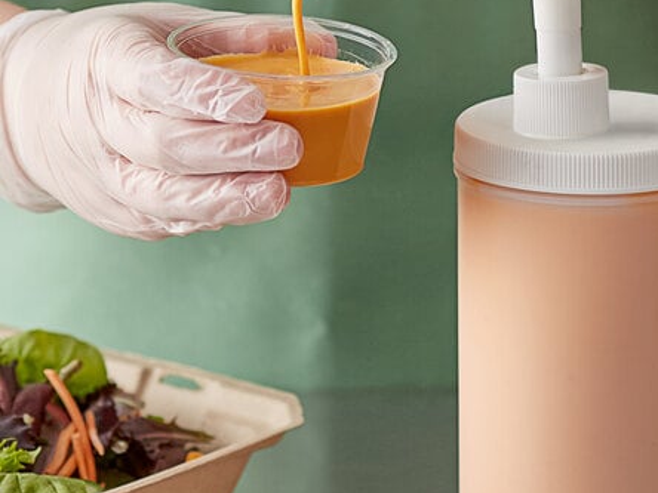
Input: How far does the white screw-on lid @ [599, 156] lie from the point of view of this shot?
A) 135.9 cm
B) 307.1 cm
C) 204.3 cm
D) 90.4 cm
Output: D)
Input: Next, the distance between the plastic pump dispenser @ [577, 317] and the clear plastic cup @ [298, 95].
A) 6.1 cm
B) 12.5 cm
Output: B)
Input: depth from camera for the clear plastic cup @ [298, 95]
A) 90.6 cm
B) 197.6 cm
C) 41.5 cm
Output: A)
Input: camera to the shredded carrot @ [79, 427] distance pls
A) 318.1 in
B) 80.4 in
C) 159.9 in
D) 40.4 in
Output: D)
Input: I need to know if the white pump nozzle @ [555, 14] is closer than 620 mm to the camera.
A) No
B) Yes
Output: A)
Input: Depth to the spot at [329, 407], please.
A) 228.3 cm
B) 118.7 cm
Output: B)
